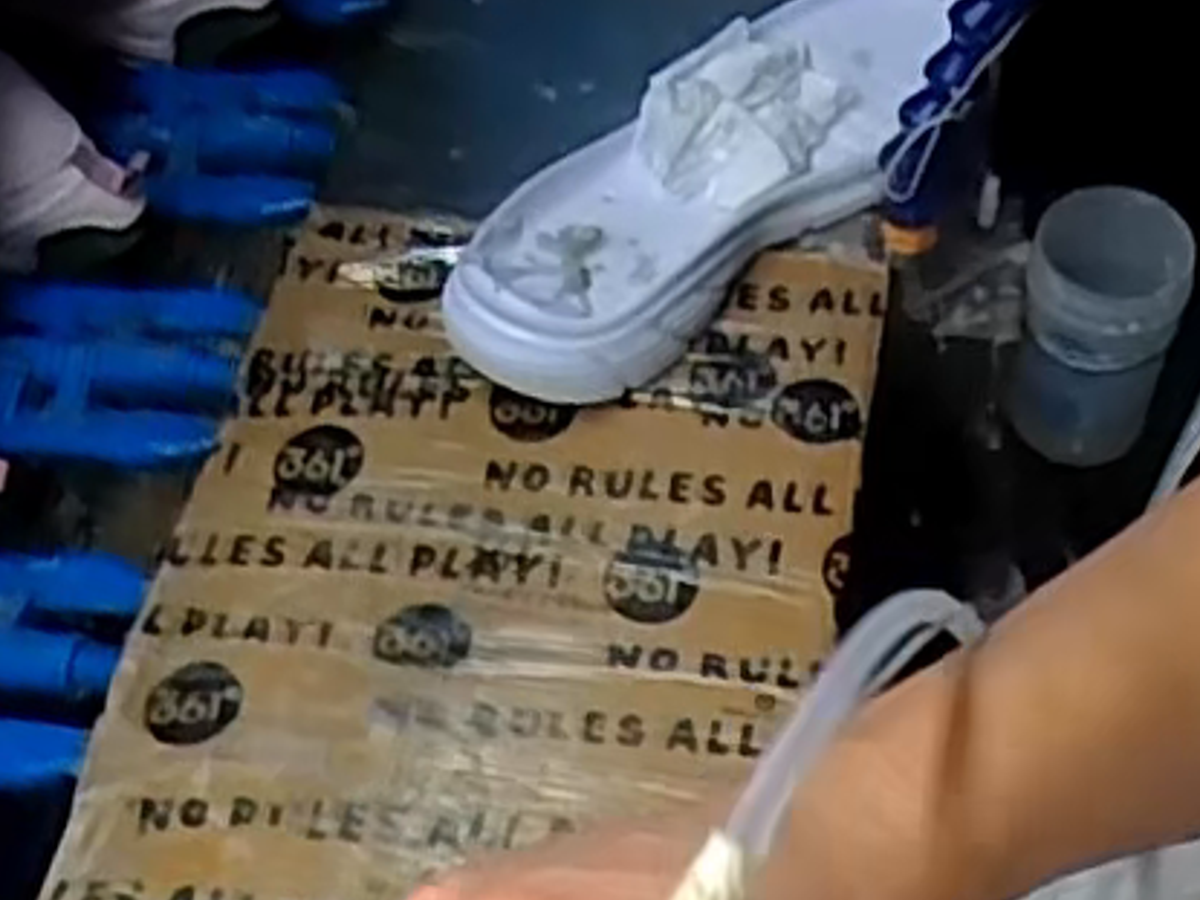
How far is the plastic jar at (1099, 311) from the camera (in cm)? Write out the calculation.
Endpoints: (1122, 186), (1080, 469)
True span: about 13.4 cm
Apparent span = sqrt((1122 - 1080)^2 + (469 - 186)^2) = 286 px
Focal length: about 1670 px
Depth = focal length * true span / apparent span = 1670 * 13.4 / 286 = 78.2 cm
